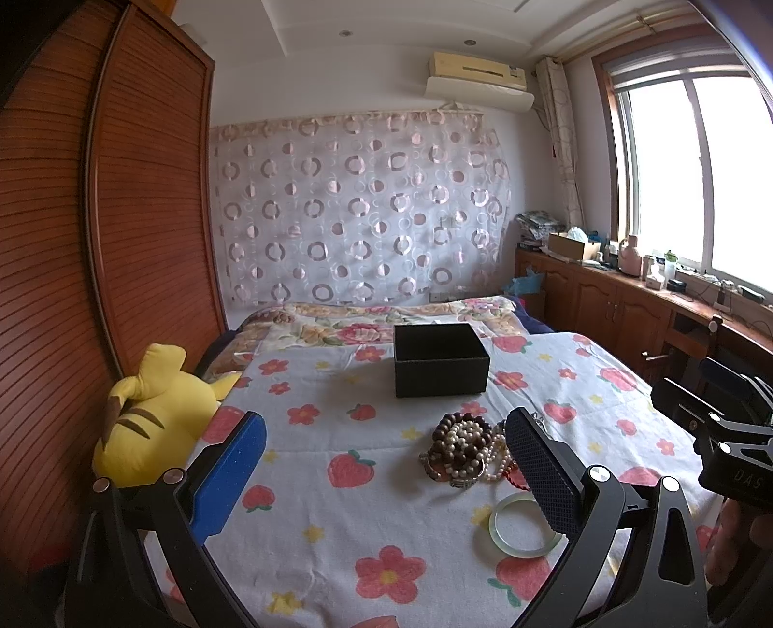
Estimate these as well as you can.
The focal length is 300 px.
Starting at the middle of the photo, does the path to the yellow plush toy head towards or away from the left border?
A. away from
B. towards
=> B
What sign is the yellow plush toy's horizontal offset from centre if rightward counts as positive, positive or negative?
A. negative
B. positive
=> A
